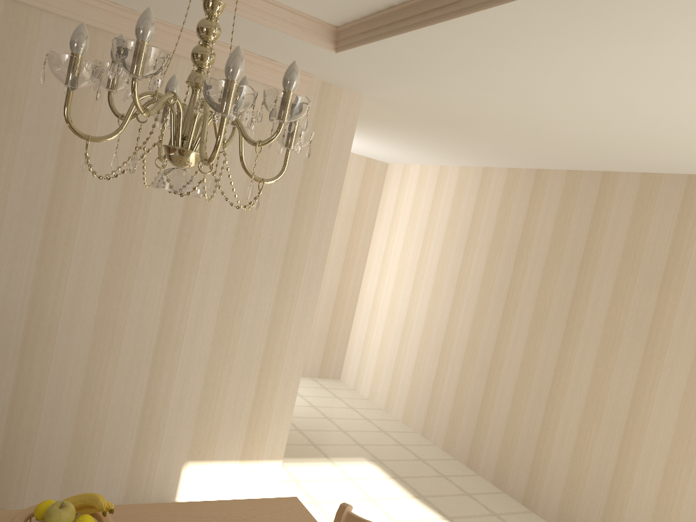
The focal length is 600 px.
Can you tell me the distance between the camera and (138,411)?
10.6 feet

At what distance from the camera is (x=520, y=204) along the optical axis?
4.92 meters

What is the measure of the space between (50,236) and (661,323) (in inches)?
139

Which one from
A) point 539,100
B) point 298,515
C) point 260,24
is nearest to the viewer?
point 298,515

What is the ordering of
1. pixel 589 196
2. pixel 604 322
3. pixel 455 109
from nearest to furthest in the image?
pixel 455 109, pixel 604 322, pixel 589 196

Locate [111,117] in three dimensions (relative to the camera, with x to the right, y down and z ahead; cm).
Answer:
(-115, -70, 292)

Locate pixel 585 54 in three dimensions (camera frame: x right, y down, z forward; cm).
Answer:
(84, -73, 214)

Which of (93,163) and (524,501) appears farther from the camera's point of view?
(524,501)

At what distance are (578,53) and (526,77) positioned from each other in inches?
16.1

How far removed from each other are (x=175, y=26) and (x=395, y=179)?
3.84 meters

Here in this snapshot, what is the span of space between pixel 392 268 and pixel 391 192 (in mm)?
852

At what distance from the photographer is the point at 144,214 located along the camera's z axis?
3.07 metres

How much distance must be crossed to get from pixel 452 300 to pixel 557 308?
1.16 meters

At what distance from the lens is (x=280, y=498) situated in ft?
6.68

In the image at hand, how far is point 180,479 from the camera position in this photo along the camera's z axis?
339 centimetres

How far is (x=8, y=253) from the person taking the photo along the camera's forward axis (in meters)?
2.80

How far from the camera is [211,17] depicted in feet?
4.10

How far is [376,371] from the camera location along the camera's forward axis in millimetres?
6272

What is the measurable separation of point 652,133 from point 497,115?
0.79 metres

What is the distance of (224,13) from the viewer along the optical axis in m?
2.59

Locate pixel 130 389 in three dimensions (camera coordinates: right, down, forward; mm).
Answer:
(-1148, 675, 3177)

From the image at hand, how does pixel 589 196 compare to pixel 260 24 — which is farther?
pixel 589 196
